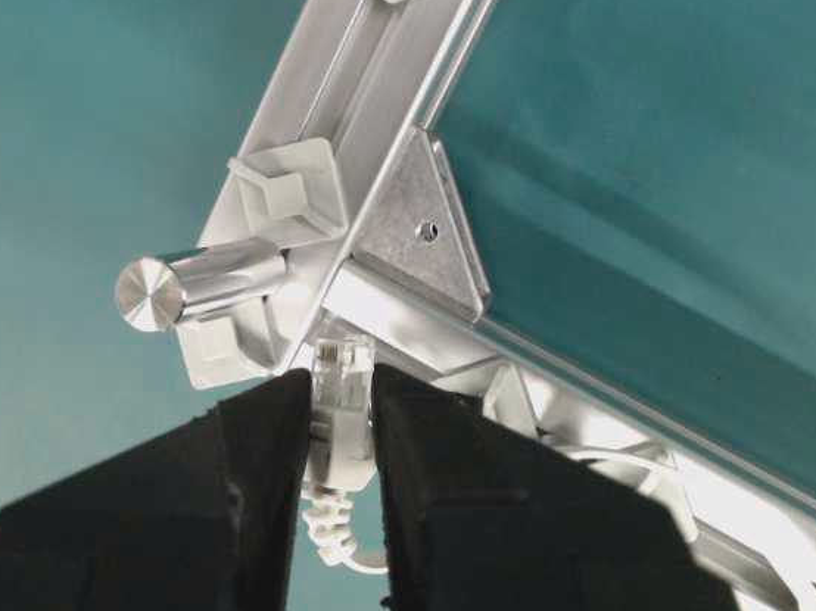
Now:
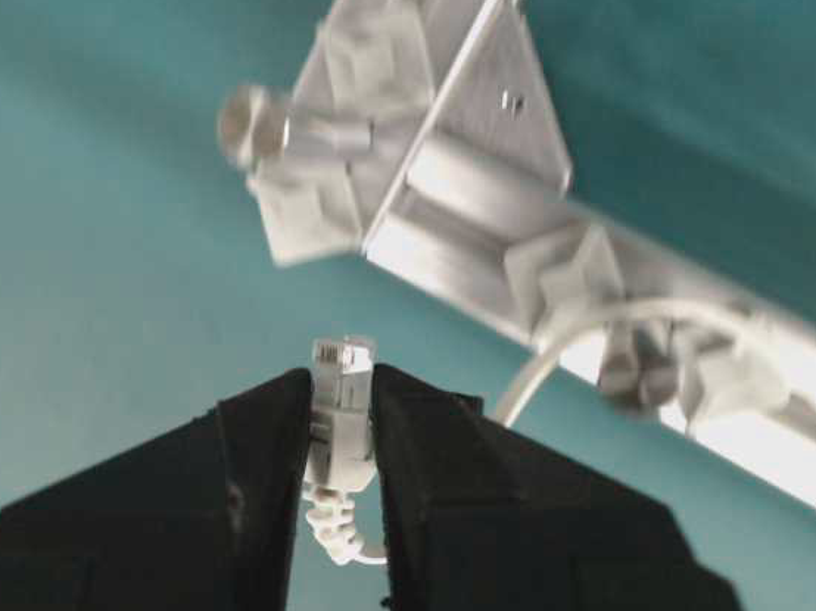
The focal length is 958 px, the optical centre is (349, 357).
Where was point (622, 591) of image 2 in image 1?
on the gripper
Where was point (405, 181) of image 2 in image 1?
[322, 309]
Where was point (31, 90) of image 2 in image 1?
out of view
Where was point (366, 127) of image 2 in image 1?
[281, 256]
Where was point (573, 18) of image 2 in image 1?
[489, 138]
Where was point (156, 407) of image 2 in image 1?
hidden
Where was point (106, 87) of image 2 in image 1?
[28, 194]
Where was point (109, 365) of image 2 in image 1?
[35, 472]
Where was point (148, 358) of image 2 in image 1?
[74, 465]
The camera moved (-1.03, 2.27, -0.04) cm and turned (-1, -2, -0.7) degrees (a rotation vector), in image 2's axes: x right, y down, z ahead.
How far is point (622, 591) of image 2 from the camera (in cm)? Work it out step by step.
In image 1: it moves with the camera, so can't triangulate
Depth ≈ 7.5 cm
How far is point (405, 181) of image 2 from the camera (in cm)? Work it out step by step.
In image 1: (322, 309)
Lens distortion: small
Without the rotation = (322, 309) rotated by (1, 2, 0.7) degrees = (356, 292)
Disparity in y = 292 − 181 = 111 px
Pixels from centre = 292 − 357 = -65 px
Depth = (focal length × move down − pixels from centre × move ahead) ÷ disparity = (958 × 2.27 − (-65) × (-0.04)) ÷ 111 = (2174.66 − 2.6) ÷ 111 = 2172.06 ÷ 111 = 19.6 cm
